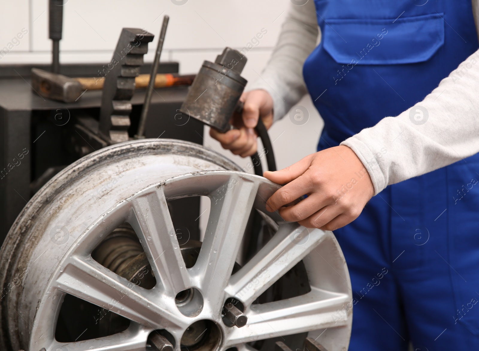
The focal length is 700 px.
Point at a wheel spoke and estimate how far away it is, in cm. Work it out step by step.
Location: (224, 235)
Edges: (211, 307), (240, 174)
Size in the image = √((240 - 211)² + (307 - 174)²) = 136 px
Physical size ≈ 18.9 cm
Depth = focal length · physical size / size in the image = 700 · 18.9 / 136 = 97.3 cm
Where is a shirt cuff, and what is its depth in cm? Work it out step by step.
Location: (368, 162)
Edges: (351, 136), (383, 188)
Size in the image = √((383 - 351)² + (188 - 136)²) = 61 px
Physical size ≈ 8.3 cm
Depth = focal length · physical size / size in the image = 700 · 8.3 / 61 = 95.2 cm
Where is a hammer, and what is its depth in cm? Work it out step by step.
Location: (82, 84)
Edges: (31, 86), (194, 78)
Size in the image = √((194 - 31)² + (86 - 78)²) = 163 px
Physical size ≈ 28.7 cm
Depth = focal length · physical size / size in the image = 700 · 28.7 / 163 = 123.3 cm
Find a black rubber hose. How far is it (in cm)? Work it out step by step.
Location: (266, 145)
Edges: (258, 118), (273, 171)
Size in the image = √((273 - 258)² + (171 - 118)²) = 55 px
Physical size ≈ 10.1 cm
Depth = focal length · physical size / size in the image = 700 · 10.1 / 55 = 128.5 cm
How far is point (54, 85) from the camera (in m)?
1.200
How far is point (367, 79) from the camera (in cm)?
113.4
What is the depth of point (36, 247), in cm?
100.2
